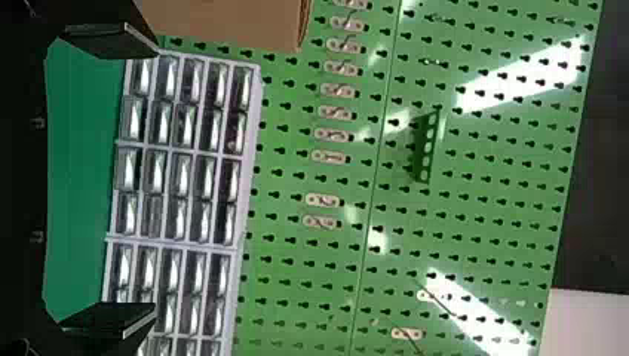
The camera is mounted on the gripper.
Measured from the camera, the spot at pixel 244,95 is 54.4cm away.
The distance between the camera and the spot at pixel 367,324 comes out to 74.8cm.
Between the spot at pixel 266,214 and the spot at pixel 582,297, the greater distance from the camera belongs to the spot at pixel 582,297.
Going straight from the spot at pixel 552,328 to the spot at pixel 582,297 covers 20.0cm.
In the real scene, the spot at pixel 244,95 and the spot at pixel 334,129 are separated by 24.1cm, point to point.
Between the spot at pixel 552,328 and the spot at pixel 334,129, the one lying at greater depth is the spot at pixel 552,328.
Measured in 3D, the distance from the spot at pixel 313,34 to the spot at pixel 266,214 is 41.3cm.
